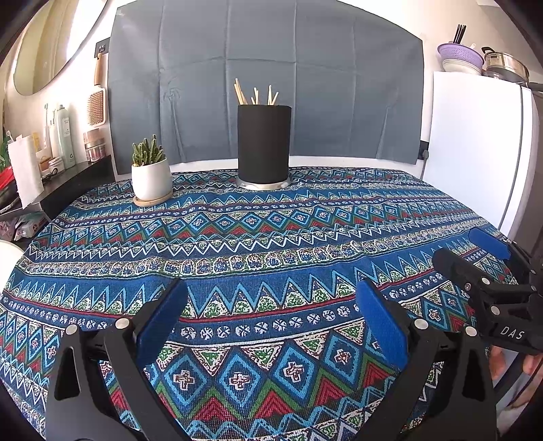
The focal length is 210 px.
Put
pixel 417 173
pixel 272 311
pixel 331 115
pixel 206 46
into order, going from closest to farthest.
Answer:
1. pixel 272 311
2. pixel 206 46
3. pixel 331 115
4. pixel 417 173

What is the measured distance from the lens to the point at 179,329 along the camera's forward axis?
0.454 ft

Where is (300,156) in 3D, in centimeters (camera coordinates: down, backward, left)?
(-20.6, -63.9, -9.3)

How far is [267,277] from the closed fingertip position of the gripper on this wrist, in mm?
72

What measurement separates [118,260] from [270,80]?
57.3 cm

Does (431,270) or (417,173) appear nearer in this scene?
(431,270)

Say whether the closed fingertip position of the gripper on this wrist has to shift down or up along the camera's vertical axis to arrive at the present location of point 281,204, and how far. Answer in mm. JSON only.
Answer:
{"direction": "up", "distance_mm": 63}

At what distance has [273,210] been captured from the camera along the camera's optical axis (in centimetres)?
32.7

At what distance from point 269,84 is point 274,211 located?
0.421 m

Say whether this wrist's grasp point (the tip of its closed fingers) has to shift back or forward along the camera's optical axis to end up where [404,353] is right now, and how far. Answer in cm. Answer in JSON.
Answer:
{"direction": "back", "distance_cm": 7.7}

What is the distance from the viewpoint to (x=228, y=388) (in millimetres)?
102

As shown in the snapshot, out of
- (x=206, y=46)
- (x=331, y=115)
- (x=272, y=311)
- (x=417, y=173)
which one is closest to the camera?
(x=272, y=311)

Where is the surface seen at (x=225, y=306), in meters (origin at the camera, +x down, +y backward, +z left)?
(0.073, -0.165, 0.039)

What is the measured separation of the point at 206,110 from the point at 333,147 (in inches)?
16.41

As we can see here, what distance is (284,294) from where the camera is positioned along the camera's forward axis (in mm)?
180

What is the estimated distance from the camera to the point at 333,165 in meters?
0.675

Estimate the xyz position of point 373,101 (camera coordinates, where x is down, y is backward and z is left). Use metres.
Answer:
(-0.418, -0.581, -0.359)

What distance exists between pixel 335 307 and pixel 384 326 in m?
0.099

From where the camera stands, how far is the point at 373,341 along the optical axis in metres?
0.132

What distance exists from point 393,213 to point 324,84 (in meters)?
0.459

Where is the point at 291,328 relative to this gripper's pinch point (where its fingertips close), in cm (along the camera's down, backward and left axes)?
(5.0, -1.8, -1.6)

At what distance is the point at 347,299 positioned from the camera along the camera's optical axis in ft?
0.572

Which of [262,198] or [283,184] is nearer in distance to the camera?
[262,198]

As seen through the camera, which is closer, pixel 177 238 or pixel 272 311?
pixel 272 311

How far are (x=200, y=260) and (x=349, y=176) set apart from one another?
43.1cm

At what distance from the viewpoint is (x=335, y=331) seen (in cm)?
14.4

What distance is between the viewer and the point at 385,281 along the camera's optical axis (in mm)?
188
